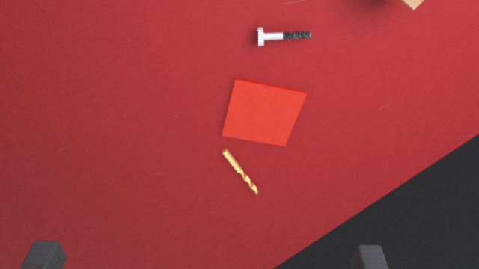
- Distance, please: fingertips to the tile @ (262, 112). No need to be exact.
- Looks like 8 in.
- am I lined up on the bolt to within 0.9 in
(Y/N)
- N.
- The gripper tips — how far from the drill bit? No need to be exact.
- The fingertips are 10 in from the drill bit.
- How much more must the gripper move forward for its fingers to be level with the bolt? No need to be exact.
- Close to 7 in.
